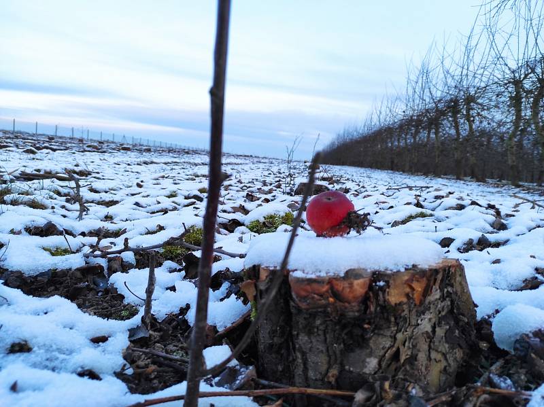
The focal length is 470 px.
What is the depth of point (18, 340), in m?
0.59
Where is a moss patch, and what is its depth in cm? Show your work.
Pixel: (270, 223)
Endpoints: (249, 229), (293, 217)
Size in the image = √((293 - 249)² + (229 - 217)²) = 46 px
Actual size ≈ 12.4 cm
Distance = focal length × actual size / size in the image = 470 × 12.4 / 46 = 126.7 cm
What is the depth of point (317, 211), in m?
0.62
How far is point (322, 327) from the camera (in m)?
0.53
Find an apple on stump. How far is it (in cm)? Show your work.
Pixel: (334, 215)
Endpoints: (306, 208), (370, 223)
Size in the image = √((370 - 306)² + (223 - 208)²) = 66 px
Actual size ≈ 8.7 cm
Distance = focal length × actual size / size in the image = 470 × 8.7 / 66 = 62.0 cm
